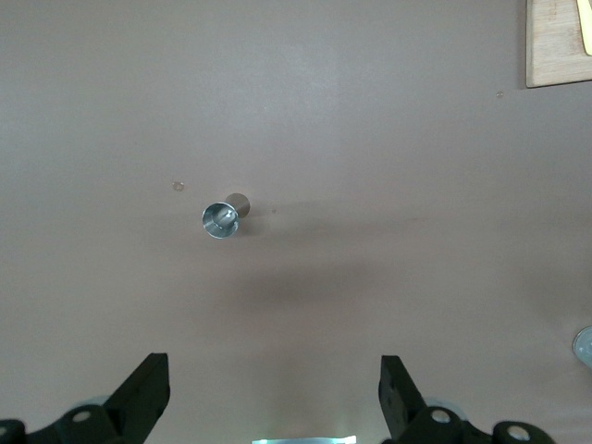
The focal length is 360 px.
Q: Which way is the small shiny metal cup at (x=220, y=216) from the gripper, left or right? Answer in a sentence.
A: Horizontally, the small shiny metal cup at (x=220, y=216) is offset from the gripper to the left.
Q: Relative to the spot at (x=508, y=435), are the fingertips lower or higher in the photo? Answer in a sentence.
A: In the photo, the fingertips appear higher than the spot at (x=508, y=435).
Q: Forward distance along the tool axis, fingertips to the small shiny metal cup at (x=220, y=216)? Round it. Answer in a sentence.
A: The forward offset of the small shiny metal cup at (x=220, y=216) from the gripper's fingertips along the approach axis is 31 cm.
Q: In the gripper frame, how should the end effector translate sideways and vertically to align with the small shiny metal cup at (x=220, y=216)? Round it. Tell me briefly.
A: It's 9 cm to the left and 5 cm up.
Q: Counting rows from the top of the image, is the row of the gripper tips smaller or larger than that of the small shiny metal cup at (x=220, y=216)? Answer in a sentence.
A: The row number is larger for the gripper tips.
